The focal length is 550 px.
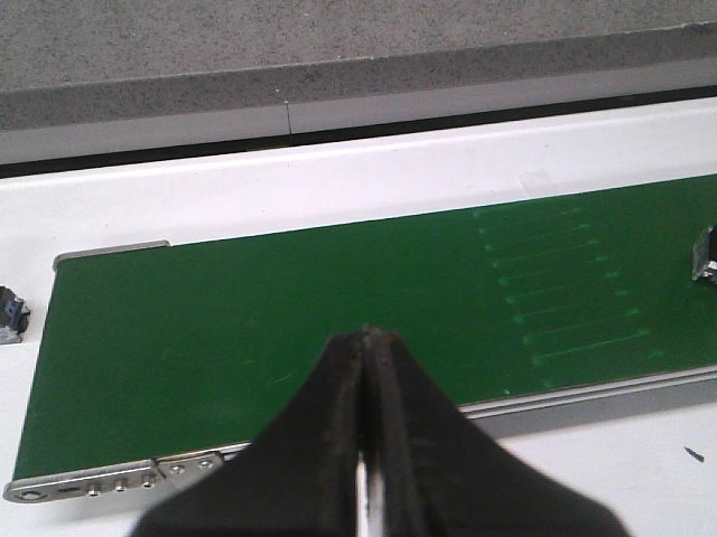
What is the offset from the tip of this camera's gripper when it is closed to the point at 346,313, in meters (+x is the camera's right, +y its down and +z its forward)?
(-0.008, 0.012, 0.250)

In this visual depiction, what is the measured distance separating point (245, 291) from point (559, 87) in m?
0.395

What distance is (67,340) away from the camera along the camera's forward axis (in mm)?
354

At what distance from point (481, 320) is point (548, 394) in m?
0.060

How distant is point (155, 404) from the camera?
12.90 inches

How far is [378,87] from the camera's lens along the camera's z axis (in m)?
0.521

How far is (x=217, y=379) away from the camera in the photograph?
337 millimetres

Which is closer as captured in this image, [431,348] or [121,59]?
[431,348]

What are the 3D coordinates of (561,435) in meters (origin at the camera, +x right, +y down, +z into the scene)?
(0.139, 0.131, 0.384)

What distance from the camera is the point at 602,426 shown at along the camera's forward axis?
0.387m

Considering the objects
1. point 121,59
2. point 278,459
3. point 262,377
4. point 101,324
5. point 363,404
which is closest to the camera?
point 278,459

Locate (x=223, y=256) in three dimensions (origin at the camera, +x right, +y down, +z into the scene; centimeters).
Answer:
(-9.7, 0.8, 39.5)

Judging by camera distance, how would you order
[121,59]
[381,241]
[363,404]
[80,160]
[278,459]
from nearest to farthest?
[278,459]
[363,404]
[381,241]
[121,59]
[80,160]

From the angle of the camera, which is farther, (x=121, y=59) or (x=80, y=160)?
(x=80, y=160)

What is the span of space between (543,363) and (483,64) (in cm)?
30.1

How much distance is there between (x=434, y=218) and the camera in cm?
41.7

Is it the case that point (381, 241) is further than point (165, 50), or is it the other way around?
point (165, 50)

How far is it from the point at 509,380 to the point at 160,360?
215mm

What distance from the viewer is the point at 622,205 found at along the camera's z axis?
0.423 m

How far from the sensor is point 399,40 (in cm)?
51.0

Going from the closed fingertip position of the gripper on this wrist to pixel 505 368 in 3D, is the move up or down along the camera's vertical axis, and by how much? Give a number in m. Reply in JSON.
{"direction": "down", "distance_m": 0.042}

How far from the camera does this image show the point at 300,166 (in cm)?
54.7

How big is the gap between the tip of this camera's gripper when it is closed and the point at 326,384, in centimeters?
3.1

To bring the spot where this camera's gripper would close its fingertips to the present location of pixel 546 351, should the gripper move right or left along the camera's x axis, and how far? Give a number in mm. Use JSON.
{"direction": "right", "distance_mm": 117}

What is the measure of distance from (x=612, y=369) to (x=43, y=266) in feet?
1.459

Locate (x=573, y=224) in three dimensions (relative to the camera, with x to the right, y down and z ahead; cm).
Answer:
(15.9, -1.6, 41.3)

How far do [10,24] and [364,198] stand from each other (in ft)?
1.229
